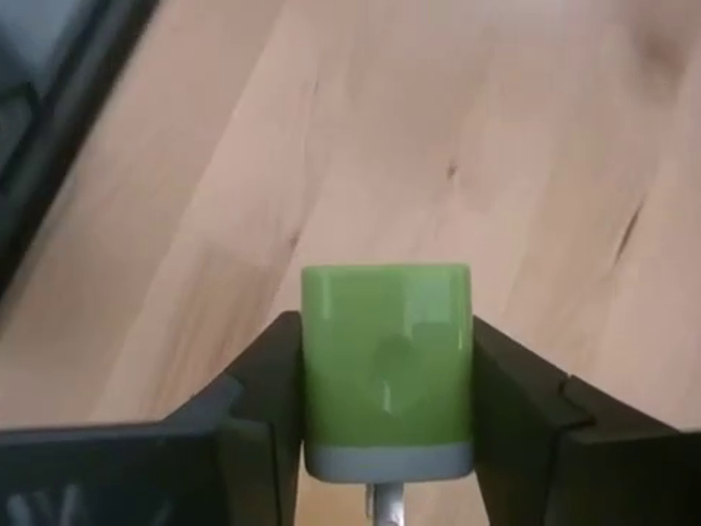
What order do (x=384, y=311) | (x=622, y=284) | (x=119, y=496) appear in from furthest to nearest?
1. (x=622, y=284)
2. (x=384, y=311)
3. (x=119, y=496)

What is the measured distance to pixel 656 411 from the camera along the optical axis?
0.702ft

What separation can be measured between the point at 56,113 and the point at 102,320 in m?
0.083

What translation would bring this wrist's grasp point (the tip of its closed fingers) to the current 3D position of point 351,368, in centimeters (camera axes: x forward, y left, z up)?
(-2.8, 0.7, 0.1)

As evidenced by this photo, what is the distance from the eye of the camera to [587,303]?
0.701 feet

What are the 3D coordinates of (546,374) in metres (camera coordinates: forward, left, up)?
(0.077, -0.031, -0.018)

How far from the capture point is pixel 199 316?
0.611 feet

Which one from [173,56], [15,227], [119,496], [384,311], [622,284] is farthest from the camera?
[622,284]

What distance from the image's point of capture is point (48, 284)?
0.178 meters

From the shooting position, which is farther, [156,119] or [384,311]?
[156,119]

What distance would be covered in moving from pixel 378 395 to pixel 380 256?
0.123 metres

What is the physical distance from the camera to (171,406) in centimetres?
18.1

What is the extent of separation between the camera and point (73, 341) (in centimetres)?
17.7

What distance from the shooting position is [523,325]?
208 millimetres

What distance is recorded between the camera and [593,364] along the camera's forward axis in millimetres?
211

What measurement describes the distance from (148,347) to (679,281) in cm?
23.4

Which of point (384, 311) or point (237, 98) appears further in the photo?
point (237, 98)

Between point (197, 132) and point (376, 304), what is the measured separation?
0.475ft

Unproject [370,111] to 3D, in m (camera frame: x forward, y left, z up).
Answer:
(0.206, -0.008, 0.065)

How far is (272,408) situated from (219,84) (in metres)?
0.169

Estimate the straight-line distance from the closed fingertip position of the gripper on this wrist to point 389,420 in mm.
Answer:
30

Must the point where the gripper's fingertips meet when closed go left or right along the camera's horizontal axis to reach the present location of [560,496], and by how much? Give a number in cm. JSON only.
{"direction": "right", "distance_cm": 2.1}

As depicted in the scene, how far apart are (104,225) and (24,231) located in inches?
1.16

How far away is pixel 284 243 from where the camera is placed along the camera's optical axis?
0.639 feet

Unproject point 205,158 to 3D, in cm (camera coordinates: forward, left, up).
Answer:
(19.3, 6.0, 4.3)

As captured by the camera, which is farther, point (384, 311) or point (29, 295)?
point (29, 295)

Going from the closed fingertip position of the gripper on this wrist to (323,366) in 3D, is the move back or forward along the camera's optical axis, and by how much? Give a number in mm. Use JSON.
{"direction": "back", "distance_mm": 28}
